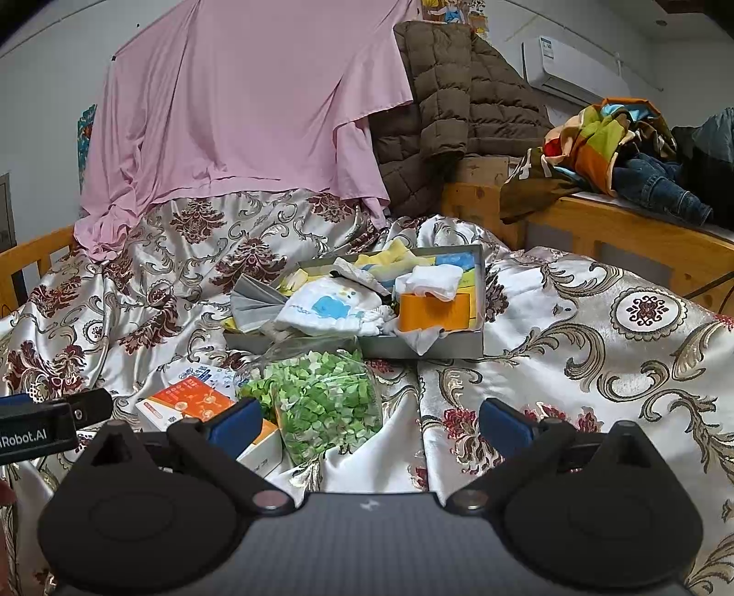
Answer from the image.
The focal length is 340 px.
Hey, which is nearer the camera, the satin bedspread at pixel (597, 349) or the brown quilted jacket at pixel (454, 110)?
Options: the satin bedspread | the brown quilted jacket
the satin bedspread
How far does the shallow grey box at pixel (458, 347) lie from the point of view of this shot?
Options: 16.6 centimetres | 35.6 centimetres | 11.3 centimetres | 24.3 centimetres
35.6 centimetres
How far away from the viewer does the surface at (299, 179) sit?
Options: 106.5 centimetres | 66.2 centimetres | 41.1 centimetres | 25.5 centimetres
106.5 centimetres
I'd like the distance from the camera to the pink sheet at pixel (248, 110).
Options: 910.6 centimetres | 99.9 centimetres | 208.7 centimetres | 435.9 centimetres
99.9 centimetres
